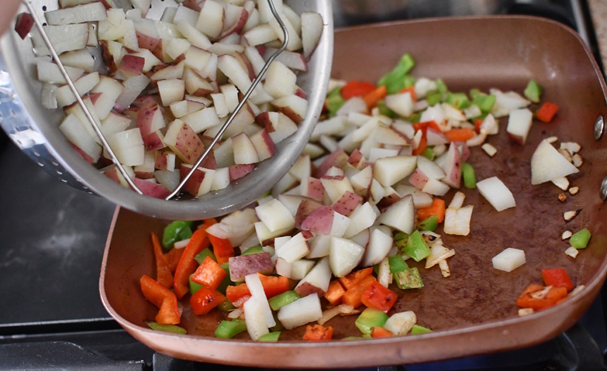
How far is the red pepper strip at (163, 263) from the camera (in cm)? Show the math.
Opposite edges: (156, 234), (162, 285)
Real size ≈ 2.8 cm
Size in pixels = sqrt((162 - 156)^2 + (285 - 234)^2) = 51 px
Focal length ≈ 1450 px
Distance from the camera = focal length * real size / size in pixels = 1450 * 2.8 / 51 = 79.6 cm
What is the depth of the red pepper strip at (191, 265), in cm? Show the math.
Opposite edges: (207, 224), (175, 294)
Real size ≈ 4.2 cm
Size in pixels = sqrt((207 - 175)^2 + (294 - 224)^2) = 77 px
Distance from the camera = focal length * real size / size in pixels = 1450 * 4.2 / 77 = 79.1 cm
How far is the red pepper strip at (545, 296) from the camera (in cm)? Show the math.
Opposite edges: (519, 295), (564, 299)
Real size ≈ 2.3 cm
Size in pixels = sqrt((564 - 519)^2 + (299 - 295)^2) = 45 px
Distance from the camera = focal length * real size / size in pixels = 1450 * 2.3 / 45 = 74.1 cm
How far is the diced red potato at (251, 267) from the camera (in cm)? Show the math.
Opposite edges: (229, 271), (272, 260)
Real size ≈ 2.3 cm
Size in pixels = sqrt((272 - 229)^2 + (271 - 260)^2) = 44 px
Distance from the camera = focal length * real size / size in pixels = 1450 * 2.3 / 44 = 75.8 cm
